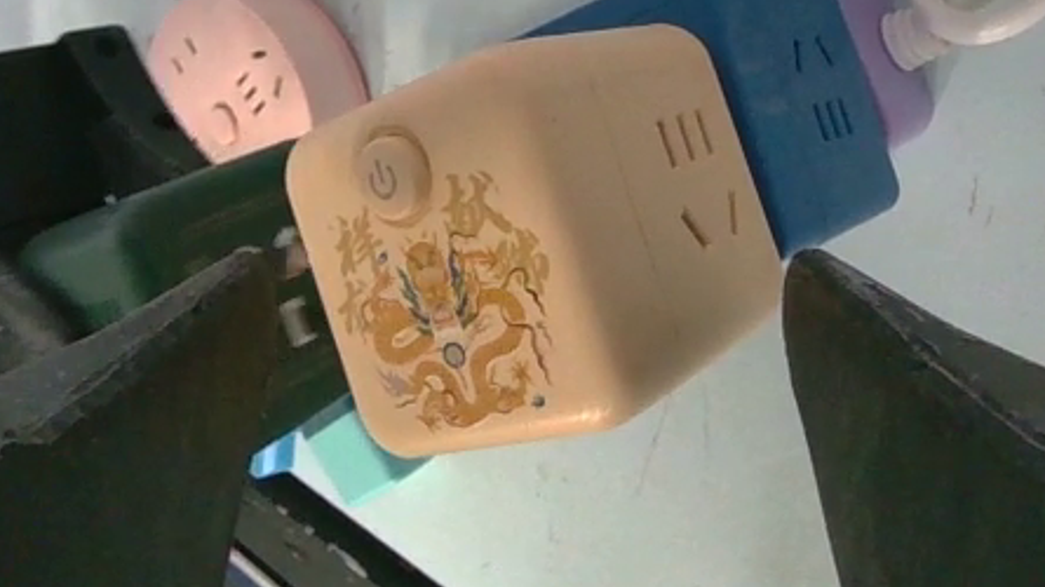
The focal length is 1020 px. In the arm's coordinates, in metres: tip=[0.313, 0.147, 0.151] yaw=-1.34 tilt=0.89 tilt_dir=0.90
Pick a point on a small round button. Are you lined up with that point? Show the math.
Small round button: at (393, 167)
Going straight down, the gripper lands at: (524, 273)
Gap right in the picture ≈ -0.018 m
Gap up in the picture ≈ 0.016 m
Picture right, in the arm's axes = (cos(yaw), sin(yaw)) = (cos(-1.34), sin(-1.34)) = (0.229, -0.973)
Picture up, in the arm's axes = (-sin(yaw), cos(yaw)) = (0.973, 0.229)
Move = gap right × picture right + gap up × picture up = -0.018 × (0.229, -0.973) + 0.016 × (0.973, 0.229) = (0.011, 0.021) m
New position = tip + move = (0.313, 0.147) + (0.011, 0.021) = (0.324, 0.168) m
Distance to move = √(0.011² + 0.021²) = 0.024 m
Lined up (within 0.02 m)? 0.024 ≥ 0.02, so no
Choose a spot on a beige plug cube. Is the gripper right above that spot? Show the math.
Beige plug cube: at (524, 198)
Going straight down, the gripper lands at: (524, 273)
Gap right in the picture ≈ 0.005 m
Gap up in the picture ≈ 0.014 m
Picture right, in the arm's axes = (cos(yaw), sin(yaw)) = (cos(-1.34), sin(-1.34)) = (0.229, -0.973)
Picture up, in the arm's axes = (-sin(yaw), cos(yaw)) = (0.973, 0.229)
Move = gap right × picture right + gap up × picture up = 0.005 × (0.229, -0.973) + 0.014 × (0.973, 0.229) = (0.015, -0.002) m
New position = tip + move = (0.313, 0.147) + (0.015, -0.002) = (0.328, 0.145) m
Distance to move = √(0.015² + (-0.002)²) = 0.015 m
Lined up (within 0.02 m)? 0.015 < 0.02, so yes
